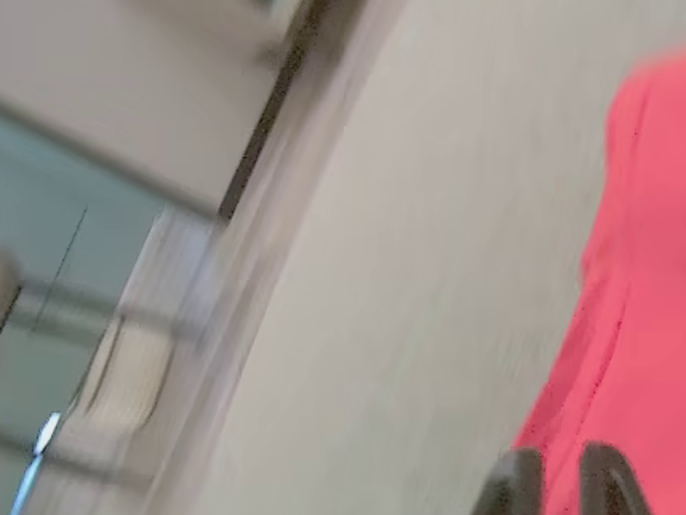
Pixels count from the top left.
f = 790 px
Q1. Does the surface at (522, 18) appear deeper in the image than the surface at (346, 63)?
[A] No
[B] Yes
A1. A

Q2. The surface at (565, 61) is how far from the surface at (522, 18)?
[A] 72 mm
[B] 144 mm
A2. A

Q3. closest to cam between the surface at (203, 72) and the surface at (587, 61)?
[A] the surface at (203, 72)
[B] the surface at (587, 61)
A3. B

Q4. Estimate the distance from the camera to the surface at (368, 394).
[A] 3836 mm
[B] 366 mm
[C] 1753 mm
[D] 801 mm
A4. B

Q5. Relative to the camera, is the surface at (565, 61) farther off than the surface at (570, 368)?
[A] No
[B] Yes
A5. B

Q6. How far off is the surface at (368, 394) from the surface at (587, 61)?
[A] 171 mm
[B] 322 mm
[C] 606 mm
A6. A

